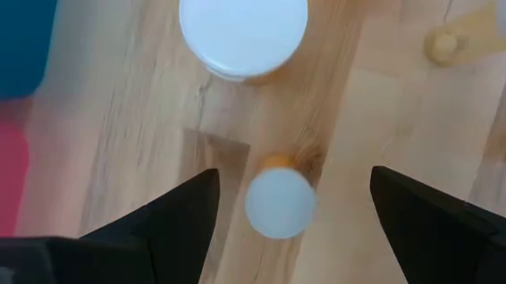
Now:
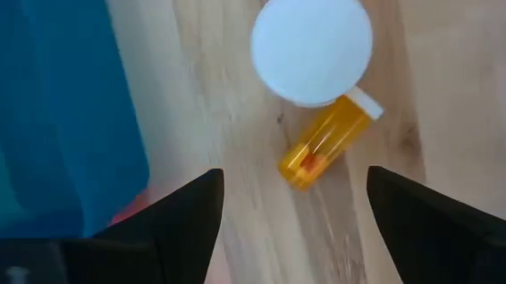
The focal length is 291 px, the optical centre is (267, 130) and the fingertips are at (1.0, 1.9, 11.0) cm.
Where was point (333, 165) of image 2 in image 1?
[233, 156]
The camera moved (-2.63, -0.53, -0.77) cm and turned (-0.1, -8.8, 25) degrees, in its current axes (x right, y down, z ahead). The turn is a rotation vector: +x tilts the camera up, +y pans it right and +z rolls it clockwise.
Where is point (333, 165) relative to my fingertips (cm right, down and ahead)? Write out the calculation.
In image 1: (233, 156)
Lens distortion: small
With the camera's turn undone = (233, 156) rotated by (0.1, 8.8, -25) degrees = (290, 158)
Parallax in x = 290 − 333 = -43 px
Pixels from centre = 290 − 267 = 23 px
Depth = (focal length × move right − pixels from centre × move ahead) ÷ parallax = (291 × (-2.63) − 23 × (-0.77)) ÷ (-43) = (-765.33 − (-17.71)) ÷ (-43) = -747.62 ÷ (-43) = 17.4 cm
Right of the camera = (x − centre x) × depth ÷ focal length = (333 − 267) × 17.4 ÷ 291 = 3.9 cm
Down from the camera = (y − centre y) × depth ÷ focal length = (165 − 130) × 17.4 ÷ 291 = 2.1 cm
From the fingertips = (right, down, depth) − fingertips = (3.9, 2.1, 17.4) − (1.0, 1.9, 11.0) = (2.9, 0.2, 6.4) cm
Would the fingertips close on that exact spot? no
